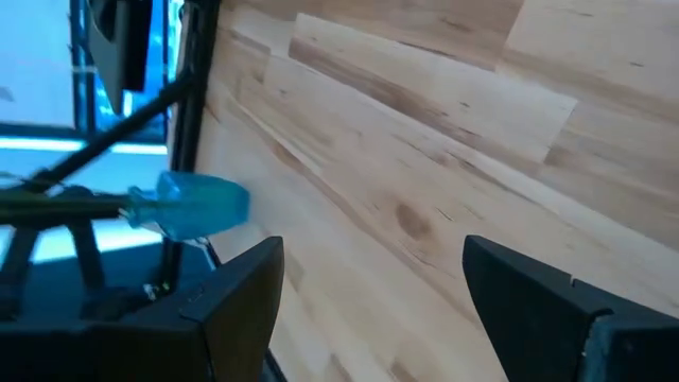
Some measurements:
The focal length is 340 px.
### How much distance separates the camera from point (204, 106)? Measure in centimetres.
About 56.5 centimetres

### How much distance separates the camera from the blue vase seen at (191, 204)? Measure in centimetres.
About 39.7 centimetres

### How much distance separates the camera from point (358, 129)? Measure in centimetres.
About 28.7 centimetres

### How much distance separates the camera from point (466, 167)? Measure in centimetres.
About 21.3 centimetres

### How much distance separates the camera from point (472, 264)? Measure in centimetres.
About 10.0 centimetres

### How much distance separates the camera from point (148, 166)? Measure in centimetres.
About 312.1 centimetres

